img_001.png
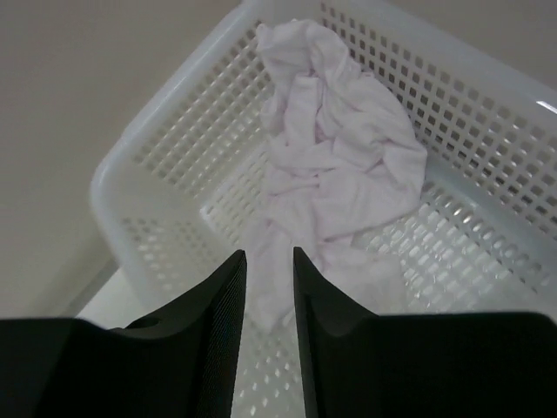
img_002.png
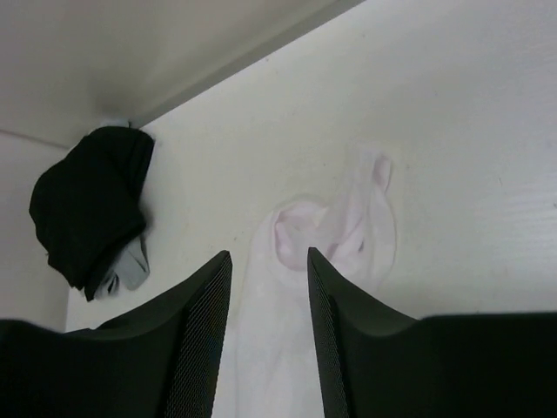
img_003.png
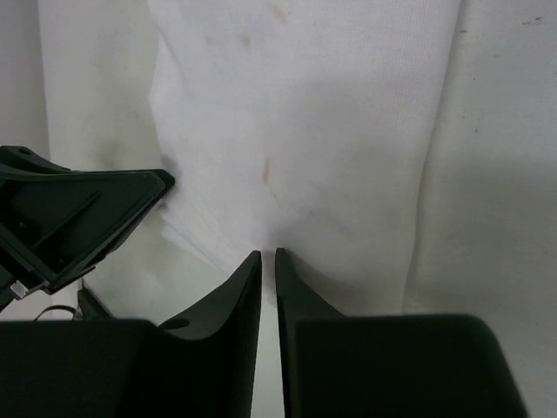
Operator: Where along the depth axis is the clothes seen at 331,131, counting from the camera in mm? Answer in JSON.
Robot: {"estimate_mm": 140}
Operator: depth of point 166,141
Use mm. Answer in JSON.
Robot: {"estimate_mm": 233}
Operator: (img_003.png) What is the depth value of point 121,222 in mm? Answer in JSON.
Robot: {"estimate_mm": 210}
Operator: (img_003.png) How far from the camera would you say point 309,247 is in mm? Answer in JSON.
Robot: {"estimate_mm": 156}
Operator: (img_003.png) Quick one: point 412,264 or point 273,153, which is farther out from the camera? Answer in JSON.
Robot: {"estimate": "point 273,153"}
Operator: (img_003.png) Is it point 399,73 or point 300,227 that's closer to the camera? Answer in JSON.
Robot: {"estimate": "point 399,73"}
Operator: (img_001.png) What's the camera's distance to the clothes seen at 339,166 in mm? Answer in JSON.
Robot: {"estimate_mm": 320}
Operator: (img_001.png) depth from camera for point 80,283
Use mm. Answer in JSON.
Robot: {"estimate_mm": 407}
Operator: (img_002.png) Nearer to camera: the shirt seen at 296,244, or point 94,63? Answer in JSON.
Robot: {"estimate": "shirt seen at 296,244"}
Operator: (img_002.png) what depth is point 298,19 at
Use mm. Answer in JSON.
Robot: {"estimate_mm": 338}
